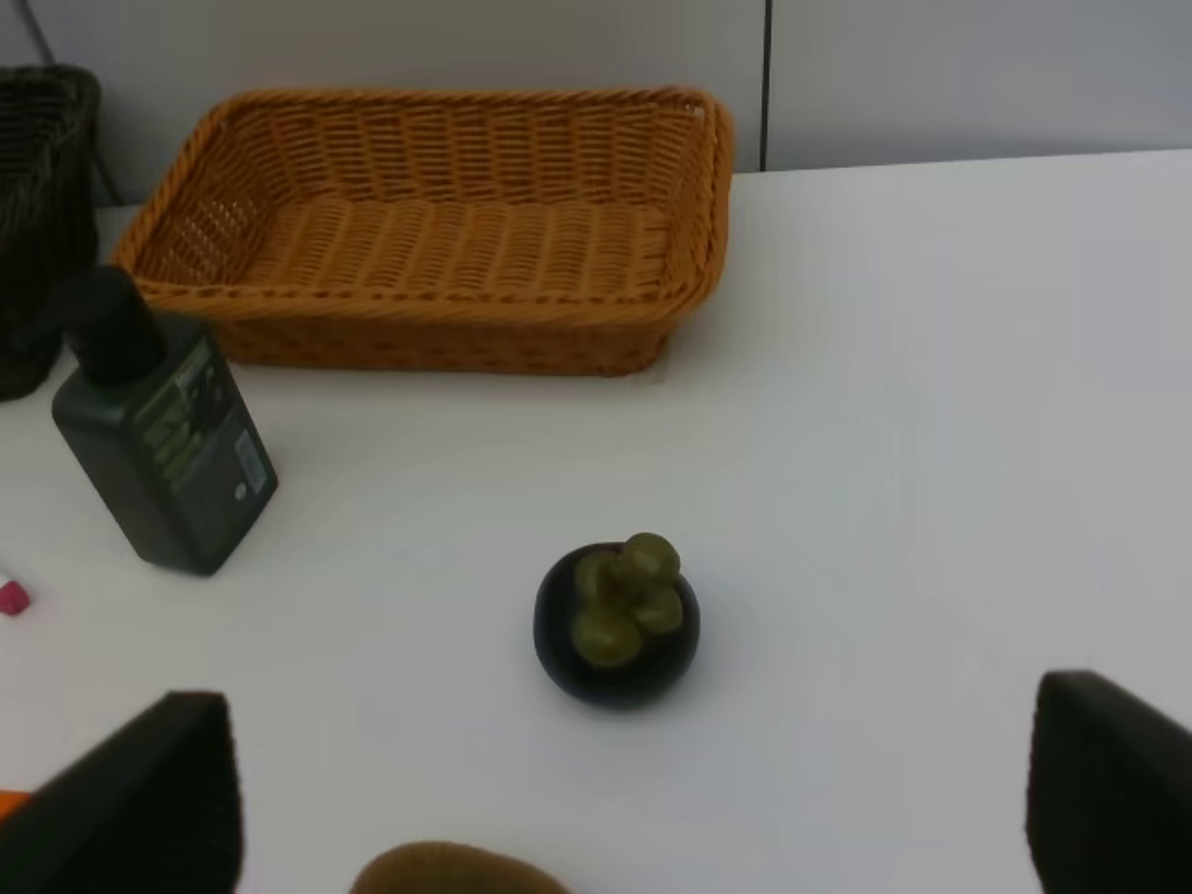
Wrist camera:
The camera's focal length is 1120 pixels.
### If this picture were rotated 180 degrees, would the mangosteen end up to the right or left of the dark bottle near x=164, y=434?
left

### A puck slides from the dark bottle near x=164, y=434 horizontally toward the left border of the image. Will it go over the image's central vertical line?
no

